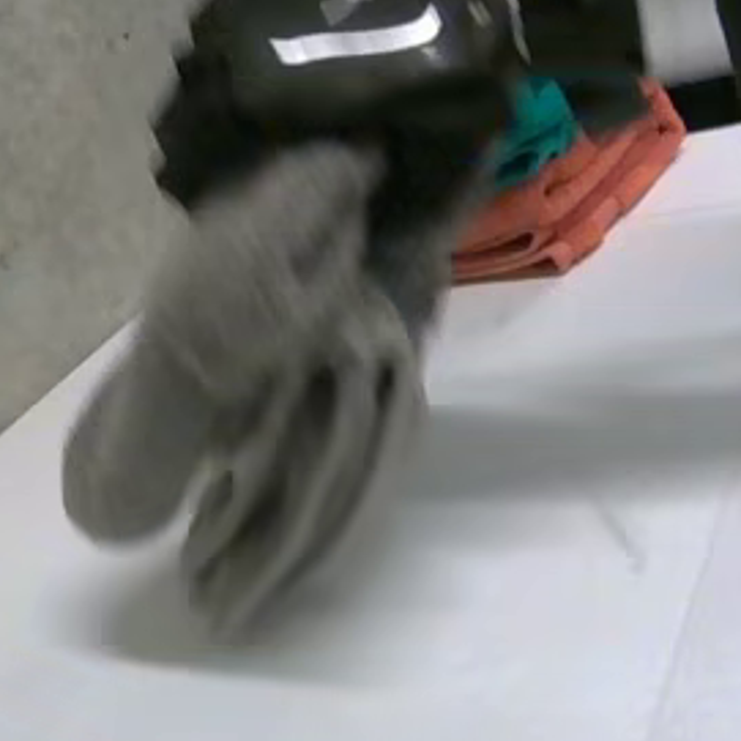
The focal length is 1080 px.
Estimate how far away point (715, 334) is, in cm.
50.7
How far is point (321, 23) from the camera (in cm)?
33.9
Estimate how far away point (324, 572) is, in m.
0.464
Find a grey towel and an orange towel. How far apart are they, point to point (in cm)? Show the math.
Grey towel: at (266, 386), depth ≈ 34.6 cm
Orange towel: at (553, 222), depth ≈ 61.7 cm
Gap across the image ≈ 17.3 cm
Depth gap = 61.7 − 34.6 = 27.1 cm
Straight-line distance = √(gap across the image² + depth gap²) = √(17.3² + 27.1²) = 32.2 cm
